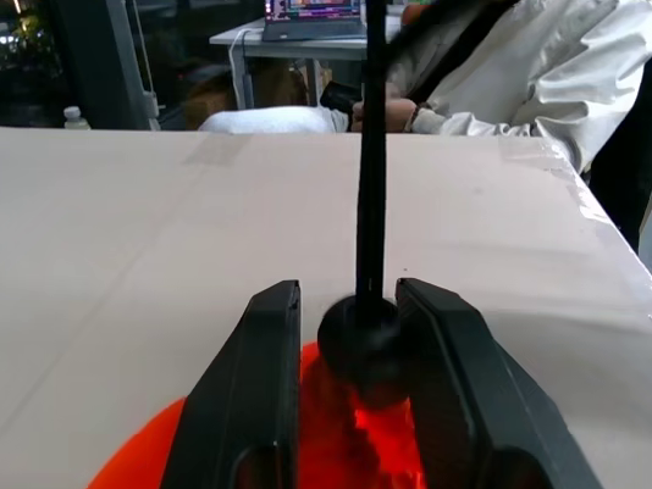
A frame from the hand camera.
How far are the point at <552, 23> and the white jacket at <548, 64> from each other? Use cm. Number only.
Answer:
7.6
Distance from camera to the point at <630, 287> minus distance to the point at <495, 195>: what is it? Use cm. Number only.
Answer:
-11.5
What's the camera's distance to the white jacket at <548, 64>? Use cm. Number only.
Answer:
84.8
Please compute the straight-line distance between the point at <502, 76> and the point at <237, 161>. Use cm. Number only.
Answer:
59.1
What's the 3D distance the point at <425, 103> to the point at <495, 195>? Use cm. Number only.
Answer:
59.2
